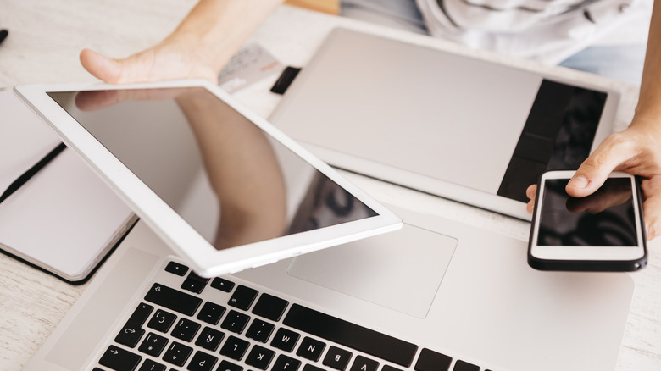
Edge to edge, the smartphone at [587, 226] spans 7.2 cm.
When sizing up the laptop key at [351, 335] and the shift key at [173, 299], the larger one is the laptop key.
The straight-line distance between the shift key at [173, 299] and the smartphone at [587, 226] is 26.7 cm.
